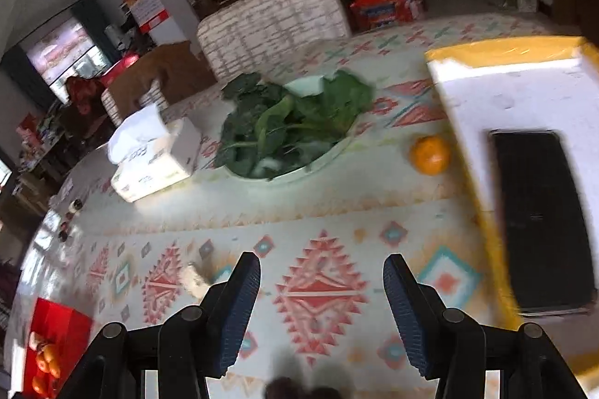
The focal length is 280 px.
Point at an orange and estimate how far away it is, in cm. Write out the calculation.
Pixel: (430, 151)
Edge pixels: (430, 135), (430, 175)
Size in the image = 175 - 135 = 40 px
Actual size ~ 3.2 cm
Depth = focal length * actual size / size in the image = 280 * 3.2 / 40 = 22.4 cm
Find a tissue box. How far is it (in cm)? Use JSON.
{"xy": [161, 163], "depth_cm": 33.2}
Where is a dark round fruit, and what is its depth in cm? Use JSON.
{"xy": [282, 395], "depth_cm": 13.7}
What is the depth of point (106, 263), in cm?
32.2
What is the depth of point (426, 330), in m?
0.069
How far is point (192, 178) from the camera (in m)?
0.360
